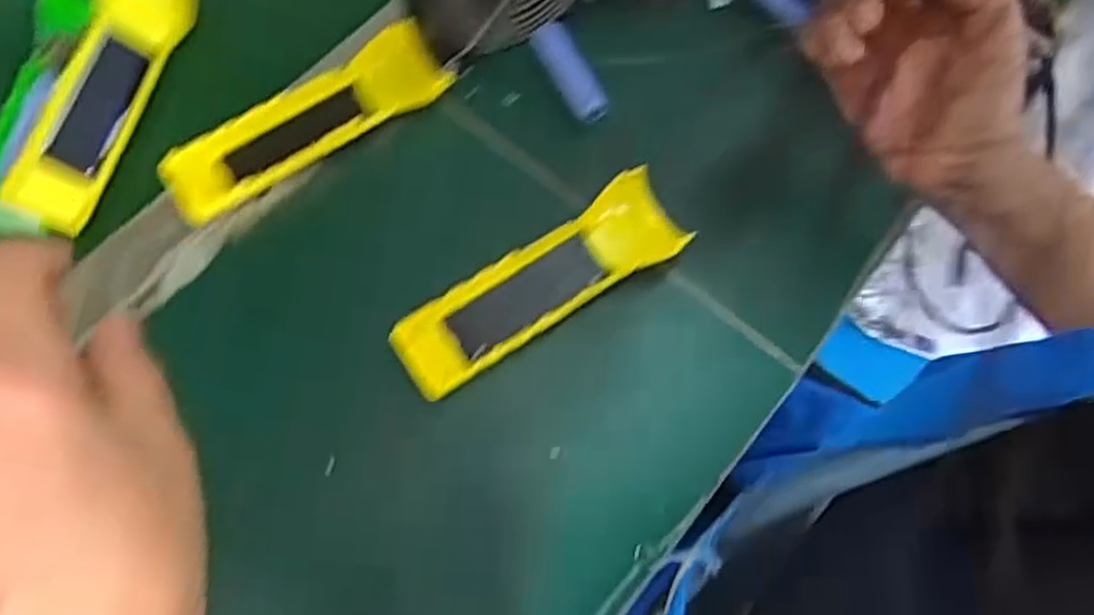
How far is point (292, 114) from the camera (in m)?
0.420
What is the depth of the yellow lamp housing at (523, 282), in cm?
40.6
